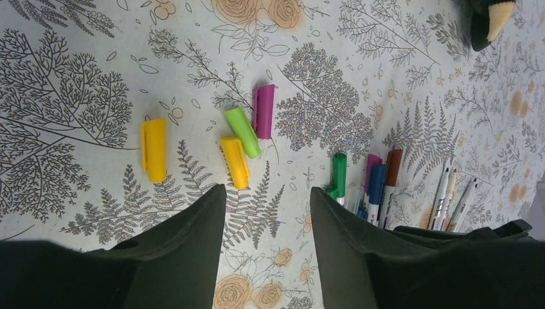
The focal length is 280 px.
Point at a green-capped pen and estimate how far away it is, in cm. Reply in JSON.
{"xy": [235, 115], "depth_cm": 19.6}
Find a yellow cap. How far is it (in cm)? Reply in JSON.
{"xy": [153, 127], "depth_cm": 17.2}
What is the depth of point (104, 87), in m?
0.163
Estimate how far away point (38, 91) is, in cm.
14.8
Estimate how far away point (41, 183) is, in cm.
15.6
